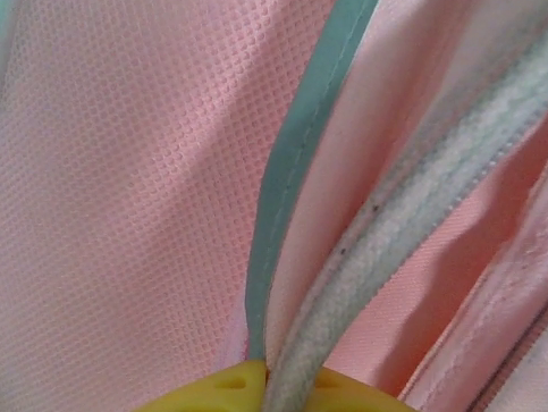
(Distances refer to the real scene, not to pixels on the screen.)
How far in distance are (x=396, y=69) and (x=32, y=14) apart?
9.2 centimetres

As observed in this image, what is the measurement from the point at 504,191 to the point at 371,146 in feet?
0.14

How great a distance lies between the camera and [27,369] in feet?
0.43

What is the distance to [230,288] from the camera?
119 mm

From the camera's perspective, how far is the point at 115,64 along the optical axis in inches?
4.32

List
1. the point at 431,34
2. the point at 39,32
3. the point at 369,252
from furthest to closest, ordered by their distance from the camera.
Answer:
the point at 39,32 → the point at 431,34 → the point at 369,252

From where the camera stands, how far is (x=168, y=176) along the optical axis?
0.11 meters

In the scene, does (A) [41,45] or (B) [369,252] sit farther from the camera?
(A) [41,45]

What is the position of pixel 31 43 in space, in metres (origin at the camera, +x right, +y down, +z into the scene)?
(-0.063, -0.042, 0.116)

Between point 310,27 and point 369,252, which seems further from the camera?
point 310,27

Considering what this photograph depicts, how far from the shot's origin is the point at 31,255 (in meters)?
0.12

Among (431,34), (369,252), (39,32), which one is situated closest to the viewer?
(369,252)

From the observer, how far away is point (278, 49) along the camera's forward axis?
10.4cm

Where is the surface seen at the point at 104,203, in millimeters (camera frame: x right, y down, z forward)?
(-44, -1, 116)

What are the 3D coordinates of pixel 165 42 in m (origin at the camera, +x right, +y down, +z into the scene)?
(-0.026, -0.038, 0.106)

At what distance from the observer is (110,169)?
114mm

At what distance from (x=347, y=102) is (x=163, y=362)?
0.282 feet

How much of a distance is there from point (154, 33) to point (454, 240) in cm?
8.9

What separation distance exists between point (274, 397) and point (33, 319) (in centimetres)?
8.9

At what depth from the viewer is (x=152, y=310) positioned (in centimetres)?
12.2

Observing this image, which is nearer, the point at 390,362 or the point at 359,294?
the point at 359,294

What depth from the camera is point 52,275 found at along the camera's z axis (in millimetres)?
123

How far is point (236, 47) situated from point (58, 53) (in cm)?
4.7
